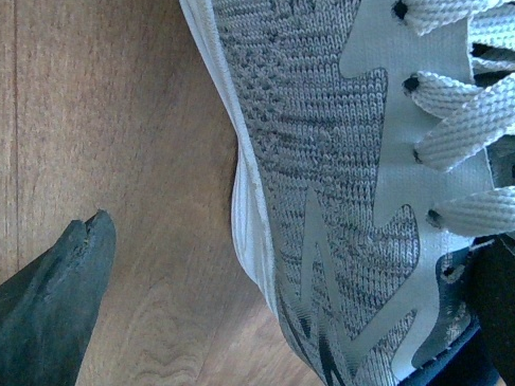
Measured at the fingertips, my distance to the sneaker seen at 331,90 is 1.4 inches.
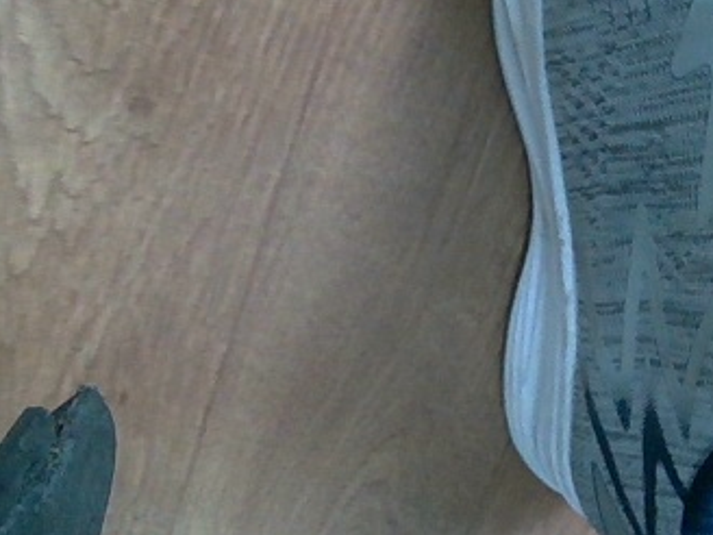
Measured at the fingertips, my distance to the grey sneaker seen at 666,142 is 4.7 inches.
